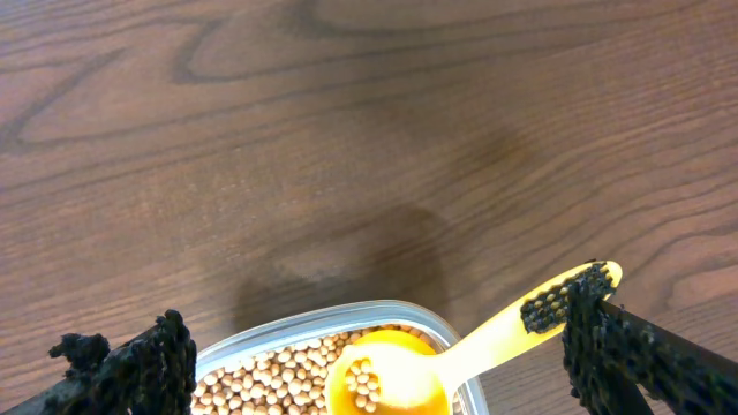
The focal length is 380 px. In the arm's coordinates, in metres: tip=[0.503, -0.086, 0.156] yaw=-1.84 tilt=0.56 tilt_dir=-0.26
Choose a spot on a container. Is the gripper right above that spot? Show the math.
Container: at (347, 317)
Spot straight below the gripper: (367, 300)
Error right in the image ≈ -0.009 m
Error up in the image ≈ -0.008 m
Image right, in the arm's axes = (cos(yaw), sin(yaw)) = (cos(-1.84), sin(-1.84)) = (-0.266, -0.964)
Image up, in the arm's axes = (-sin(yaw), cos(yaw)) = (0.964, -0.266)
Move = error right × image right + error up × image up = -0.009 × (-0.266, -0.964) + (-0.008) × (0.964, -0.266) = (-0.005, 0.011) m
Target = tip + move = (0.503, -0.086) + (-0.005, 0.011) = (0.498, -0.075) m
Distance to move = √((-0.005)² + 0.011²) = 0.012 m
Lined up (within 0.02 m)? 0.012 < 0.02, so yes
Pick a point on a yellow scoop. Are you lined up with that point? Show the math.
Yellow scoop: at (421, 376)
Spot straight below the gripper: (367, 300)
Error right in the image ≈ 0.026 m
Error up in the image ≈ -0.035 m
Image right, in the arm's axes = (cos(yaw), sin(yaw)) = (cos(-1.84), sin(-1.84)) = (-0.266, -0.964)
Image up, in the arm's axes = (-sin(yaw), cos(yaw)) = (0.964, -0.266)
Move = error right × image right + error up × image up = 0.026 × (-0.266, -0.964) + (-0.035) × (0.964, -0.266) = (-0.041, -0.016) m
Target = tip + move = (0.503, -0.086) + (-0.041, -0.016) = (0.462, -0.102) m
Distance to move = √((-0.041)² + (-0.016)²) = 0.044 m
Lined up (within 0.02 m)? 0.044 ≥ 0.02, so no
